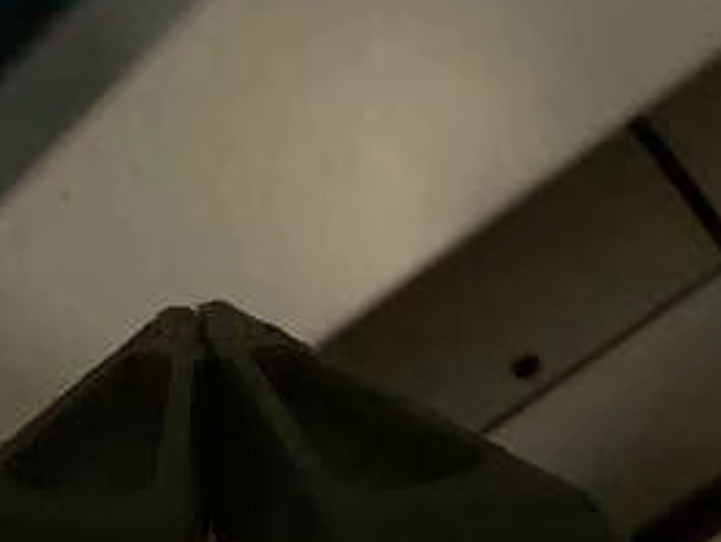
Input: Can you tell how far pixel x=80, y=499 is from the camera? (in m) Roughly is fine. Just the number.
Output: 0.09
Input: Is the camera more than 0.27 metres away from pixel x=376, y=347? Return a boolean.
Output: True
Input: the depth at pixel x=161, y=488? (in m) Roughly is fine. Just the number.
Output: 0.09
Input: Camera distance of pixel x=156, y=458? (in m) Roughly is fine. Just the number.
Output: 0.10
